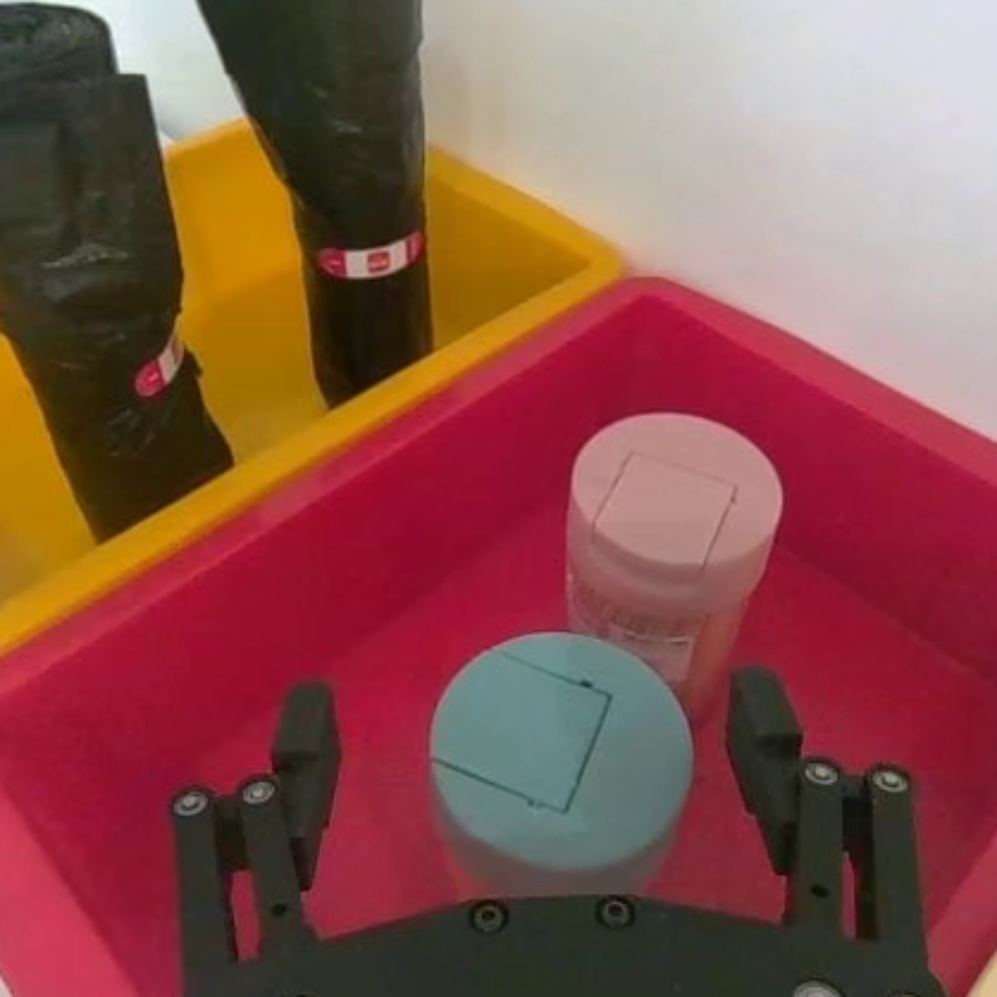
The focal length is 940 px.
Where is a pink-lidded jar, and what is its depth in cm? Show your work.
Location: (671, 521)
Opposite edges: (567, 508), (753, 588)
Size in the image = sqrt((753 - 567)**2 + (588 - 508)**2) = 202 px
Physical size ~ 4.7 cm
Distance = focal length * physical size / size in the image = 940 * 4.7 / 202 = 21.9 cm
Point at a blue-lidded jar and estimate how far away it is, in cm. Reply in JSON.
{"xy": [561, 824], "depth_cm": 16.4}
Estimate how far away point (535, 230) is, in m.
0.322
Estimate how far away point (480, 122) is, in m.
0.338
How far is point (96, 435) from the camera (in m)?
0.261
